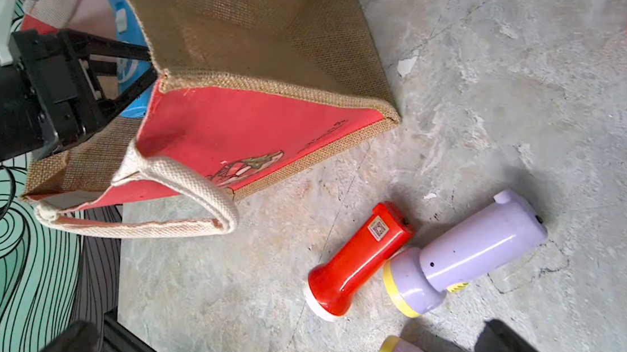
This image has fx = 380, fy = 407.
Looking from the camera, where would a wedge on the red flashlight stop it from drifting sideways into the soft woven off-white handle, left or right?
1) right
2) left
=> 2
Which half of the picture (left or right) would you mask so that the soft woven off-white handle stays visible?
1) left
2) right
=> 2
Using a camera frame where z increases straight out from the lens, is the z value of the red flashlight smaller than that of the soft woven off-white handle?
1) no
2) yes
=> 1
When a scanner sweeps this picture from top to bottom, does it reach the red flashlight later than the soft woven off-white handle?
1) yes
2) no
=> 1
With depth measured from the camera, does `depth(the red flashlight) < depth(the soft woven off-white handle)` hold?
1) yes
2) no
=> 2
